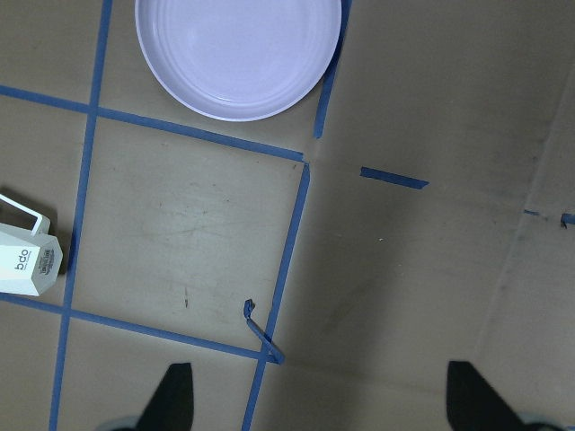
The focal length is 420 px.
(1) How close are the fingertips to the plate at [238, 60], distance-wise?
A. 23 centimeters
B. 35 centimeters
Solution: B
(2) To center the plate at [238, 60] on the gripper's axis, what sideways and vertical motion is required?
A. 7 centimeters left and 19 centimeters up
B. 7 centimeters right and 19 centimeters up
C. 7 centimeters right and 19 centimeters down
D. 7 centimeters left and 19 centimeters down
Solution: A
